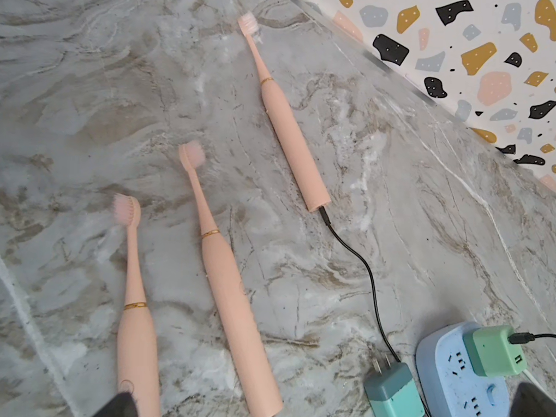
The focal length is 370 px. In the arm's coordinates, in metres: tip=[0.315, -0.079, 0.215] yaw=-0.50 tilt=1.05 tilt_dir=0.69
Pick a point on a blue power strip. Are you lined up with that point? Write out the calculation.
Blue power strip: at (459, 399)
Spot straight below the gripper: (154, 403)
Offset right in the picture ≈ 0.272 m
Offset up in the picture ≈ 0.002 m
Picture right, in the arm's axes = (cos(yaw), sin(yaw)) = (cos(-0.50), sin(-0.50)) = (0.878, -0.479)
Picture up, in the arm's axes = (-sin(yaw), cos(yaw)) = (0.479, 0.878)
Move = offset right · picture right + offset up · picture up = 0.272 · (0.878, -0.479) + 0.002 · (0.479, 0.878) = (0.240, -0.129) m
Goal = tip + move = (0.315, -0.079) + (0.240, -0.129) = (0.555, -0.208) m
Distance to move = √(0.240² + (-0.129)²) = 0.272 m
Lined up (within 0.02 m)? 0.272 ≥ 0.02, so no
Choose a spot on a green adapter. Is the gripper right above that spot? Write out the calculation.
Green adapter: at (493, 351)
Spot straight below the gripper: (154, 403)
Offset right in the picture ≈ 0.290 m
Offset up in the picture ≈ 0.041 m
Picture right, in the arm's axes = (cos(yaw), sin(yaw)) = (cos(-0.50), sin(-0.50)) = (0.878, -0.479)
Picture up, in the arm's axes = (-sin(yaw), cos(yaw)) = (0.479, 0.878)
Move = offset right · picture right + offset up · picture up = 0.290 · (0.878, -0.479) + 0.041 · (0.479, 0.878) = (0.274, -0.103) m
Goal = tip + move = (0.315, -0.079) + (0.274, -0.103) = (0.589, -0.182) m
Distance to move = √(0.274² + (-0.103)²) = 0.293 m
Lined up (within 0.02 m)? 0.293 ≥ 0.02, so no
